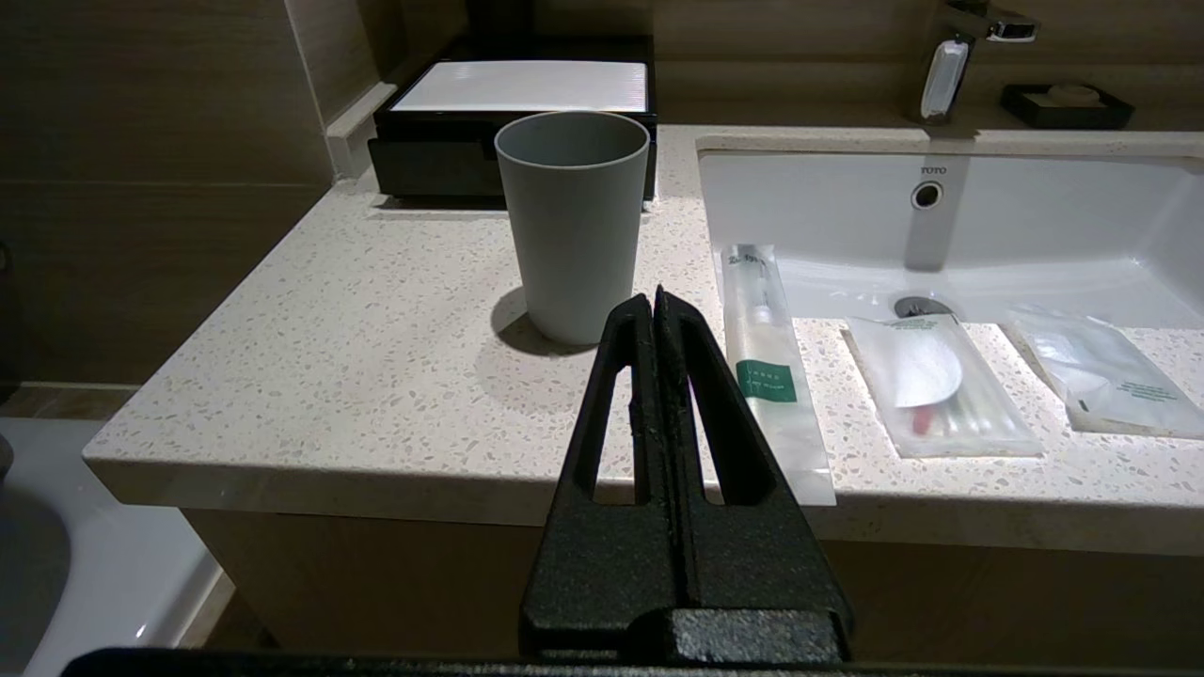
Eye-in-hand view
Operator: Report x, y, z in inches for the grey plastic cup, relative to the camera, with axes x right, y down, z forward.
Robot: -0.6, -4.4, 13.5
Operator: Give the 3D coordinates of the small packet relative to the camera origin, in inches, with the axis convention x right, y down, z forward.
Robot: 6.8, 1.3, 11.8
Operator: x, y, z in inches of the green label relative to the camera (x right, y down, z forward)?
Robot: 3.2, 0.6, 12.4
